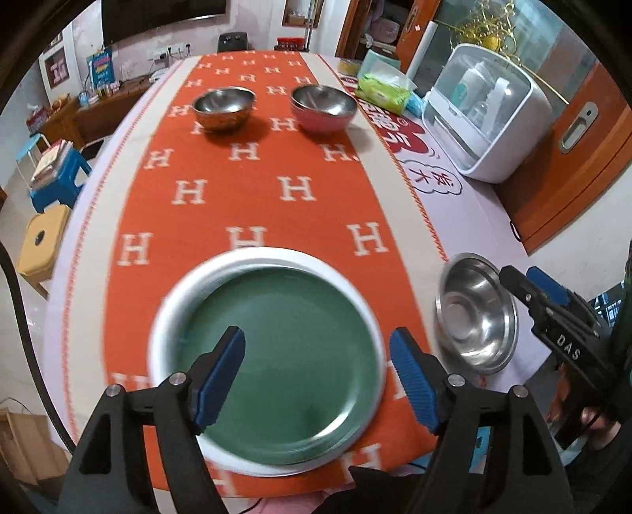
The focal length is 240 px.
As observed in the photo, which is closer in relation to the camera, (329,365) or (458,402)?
(458,402)

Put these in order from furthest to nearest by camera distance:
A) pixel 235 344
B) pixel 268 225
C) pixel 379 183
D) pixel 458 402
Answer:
pixel 379 183 > pixel 268 225 > pixel 235 344 > pixel 458 402

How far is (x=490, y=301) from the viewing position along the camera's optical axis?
277mm

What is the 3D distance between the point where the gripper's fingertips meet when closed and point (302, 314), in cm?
8.7

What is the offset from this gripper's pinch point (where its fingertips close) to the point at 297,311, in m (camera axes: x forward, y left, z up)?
(0.086, 0.015, -0.004)

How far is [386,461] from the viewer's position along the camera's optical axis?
18.8cm

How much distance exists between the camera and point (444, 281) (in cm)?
24.4

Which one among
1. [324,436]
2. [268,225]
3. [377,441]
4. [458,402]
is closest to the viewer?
[458,402]

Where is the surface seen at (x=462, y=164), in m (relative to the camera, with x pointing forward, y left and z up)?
(0.422, -0.318, 0.224)

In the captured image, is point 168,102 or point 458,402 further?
point 168,102

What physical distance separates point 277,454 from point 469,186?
563mm

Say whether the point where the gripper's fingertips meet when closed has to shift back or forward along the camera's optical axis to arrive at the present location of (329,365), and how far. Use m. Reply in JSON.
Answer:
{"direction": "forward", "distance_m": 0.074}

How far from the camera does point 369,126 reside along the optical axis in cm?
43.9

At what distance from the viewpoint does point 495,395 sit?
62 millimetres

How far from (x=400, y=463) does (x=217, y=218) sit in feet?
1.166

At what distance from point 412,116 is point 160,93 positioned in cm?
67.4

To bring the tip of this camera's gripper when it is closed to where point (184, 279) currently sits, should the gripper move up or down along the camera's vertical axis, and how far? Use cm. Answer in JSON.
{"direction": "up", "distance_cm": 2.3}

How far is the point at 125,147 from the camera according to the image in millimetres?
309

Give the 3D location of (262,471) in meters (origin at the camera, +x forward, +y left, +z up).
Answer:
(0.155, 0.046, -0.178)

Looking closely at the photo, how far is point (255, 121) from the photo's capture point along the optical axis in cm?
38.1

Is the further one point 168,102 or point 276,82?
point 276,82

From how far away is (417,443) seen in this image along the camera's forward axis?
20.0cm

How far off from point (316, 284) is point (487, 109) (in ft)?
1.577

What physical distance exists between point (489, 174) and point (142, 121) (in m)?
0.763

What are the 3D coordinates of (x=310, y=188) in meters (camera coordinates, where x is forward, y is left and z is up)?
(0.326, 0.006, 0.111)

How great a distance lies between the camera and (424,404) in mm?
73
